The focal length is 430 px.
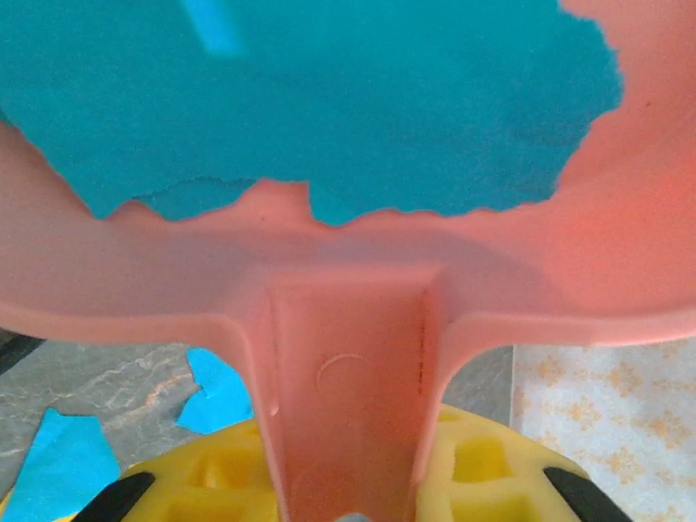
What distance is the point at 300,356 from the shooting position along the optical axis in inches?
2.57

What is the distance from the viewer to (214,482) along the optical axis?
0.07 meters

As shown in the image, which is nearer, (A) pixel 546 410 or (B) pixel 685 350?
(B) pixel 685 350

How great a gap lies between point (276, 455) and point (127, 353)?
31.4 cm

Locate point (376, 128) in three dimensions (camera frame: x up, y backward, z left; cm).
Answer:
(2.3, -7.2, -0.6)

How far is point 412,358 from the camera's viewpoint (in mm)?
65

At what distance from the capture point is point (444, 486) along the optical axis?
0.205 ft

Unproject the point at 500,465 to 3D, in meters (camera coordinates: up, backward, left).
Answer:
(-0.033, -0.069, -0.026)

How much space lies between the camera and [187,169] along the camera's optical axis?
0.240ft

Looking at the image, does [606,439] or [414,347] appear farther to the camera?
[606,439]

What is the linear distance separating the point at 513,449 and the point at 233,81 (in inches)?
2.95

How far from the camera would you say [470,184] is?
0.07 meters

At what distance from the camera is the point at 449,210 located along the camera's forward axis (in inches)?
2.91

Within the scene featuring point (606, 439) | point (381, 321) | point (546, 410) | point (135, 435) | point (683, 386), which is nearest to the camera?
point (381, 321)

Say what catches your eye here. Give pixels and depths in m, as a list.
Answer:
- dustpan (348, 360): 0.066 m
- big teal scrap (327, 98): 0.071 m

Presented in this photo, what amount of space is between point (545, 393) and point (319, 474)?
0.88m

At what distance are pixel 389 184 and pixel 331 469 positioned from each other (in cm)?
5.1

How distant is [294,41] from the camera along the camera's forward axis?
0.07m
